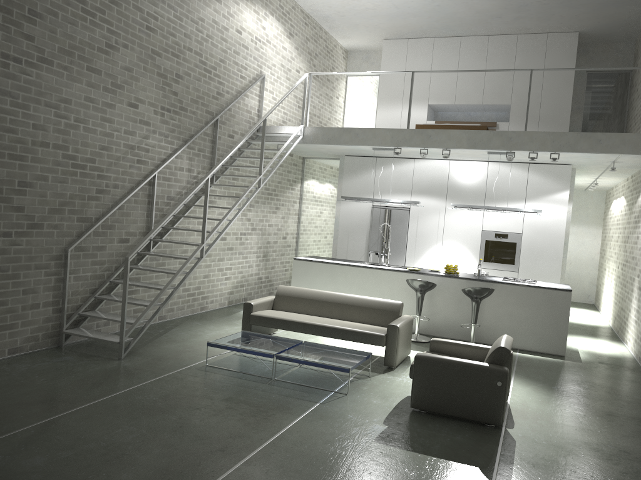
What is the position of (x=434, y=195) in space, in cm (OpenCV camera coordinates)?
(216, -84, 1055)

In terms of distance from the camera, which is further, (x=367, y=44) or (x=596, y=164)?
(x=367, y=44)

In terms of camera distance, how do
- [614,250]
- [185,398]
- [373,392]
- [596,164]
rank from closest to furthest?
[185,398] < [373,392] < [596,164] < [614,250]

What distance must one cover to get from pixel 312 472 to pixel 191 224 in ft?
18.0

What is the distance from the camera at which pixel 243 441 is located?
13.7ft

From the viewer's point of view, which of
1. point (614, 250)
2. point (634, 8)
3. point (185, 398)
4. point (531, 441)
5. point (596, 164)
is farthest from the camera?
point (614, 250)

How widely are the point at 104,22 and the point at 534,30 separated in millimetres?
8897

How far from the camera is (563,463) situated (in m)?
4.27

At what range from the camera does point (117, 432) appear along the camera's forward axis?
4.15m

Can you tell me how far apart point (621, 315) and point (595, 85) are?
5.26 m

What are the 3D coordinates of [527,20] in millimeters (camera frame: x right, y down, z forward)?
(4170, -4423, 11190)

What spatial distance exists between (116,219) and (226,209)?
262 cm

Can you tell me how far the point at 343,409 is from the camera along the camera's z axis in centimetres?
505

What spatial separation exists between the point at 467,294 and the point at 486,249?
2.55 meters

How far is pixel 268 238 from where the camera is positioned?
435 inches

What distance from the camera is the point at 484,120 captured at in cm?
1301

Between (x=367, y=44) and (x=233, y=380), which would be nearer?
(x=233, y=380)

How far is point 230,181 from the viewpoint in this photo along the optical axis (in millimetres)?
9503

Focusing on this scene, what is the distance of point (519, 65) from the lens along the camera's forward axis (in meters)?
12.0

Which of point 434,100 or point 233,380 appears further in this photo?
point 434,100

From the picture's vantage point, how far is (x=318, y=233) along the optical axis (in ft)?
39.8

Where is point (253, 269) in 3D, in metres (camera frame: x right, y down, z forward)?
(-1.27, 0.57, 10.60)

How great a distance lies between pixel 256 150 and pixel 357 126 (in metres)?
5.35
